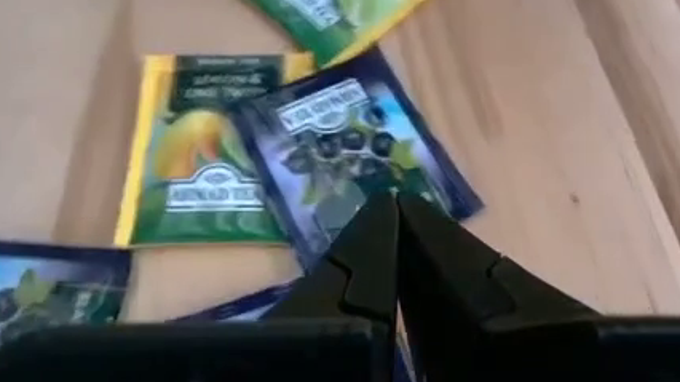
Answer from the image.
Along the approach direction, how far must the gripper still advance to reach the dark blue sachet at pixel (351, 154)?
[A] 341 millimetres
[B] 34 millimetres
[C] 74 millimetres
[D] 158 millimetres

C

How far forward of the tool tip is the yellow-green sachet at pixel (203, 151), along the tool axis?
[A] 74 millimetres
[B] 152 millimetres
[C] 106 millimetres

A

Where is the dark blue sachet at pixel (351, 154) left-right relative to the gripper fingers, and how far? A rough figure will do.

left by 10 millimetres

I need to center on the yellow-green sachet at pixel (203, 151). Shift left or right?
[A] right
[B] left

B

